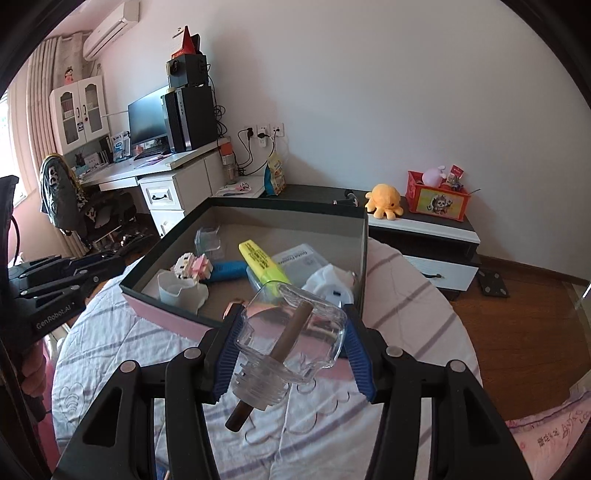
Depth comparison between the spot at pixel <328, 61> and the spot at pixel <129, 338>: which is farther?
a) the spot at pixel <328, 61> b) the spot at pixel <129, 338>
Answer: a
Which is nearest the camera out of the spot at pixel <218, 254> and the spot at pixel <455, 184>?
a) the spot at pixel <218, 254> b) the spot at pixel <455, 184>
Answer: a
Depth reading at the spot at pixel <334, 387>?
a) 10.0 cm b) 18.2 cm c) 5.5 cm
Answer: b
